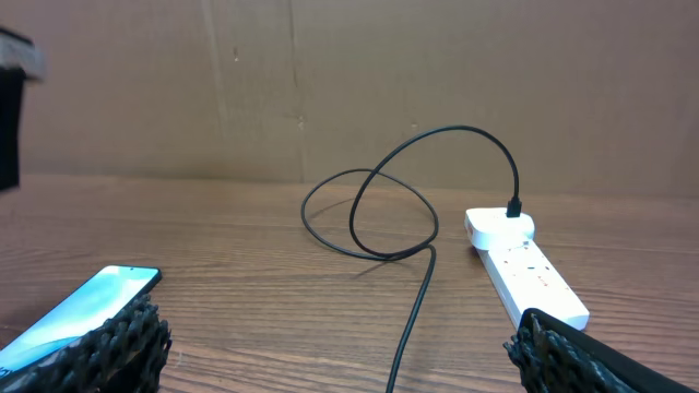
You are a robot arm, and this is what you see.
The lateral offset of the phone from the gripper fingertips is 25.1 cm left.
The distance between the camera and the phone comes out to 38.9 cm.
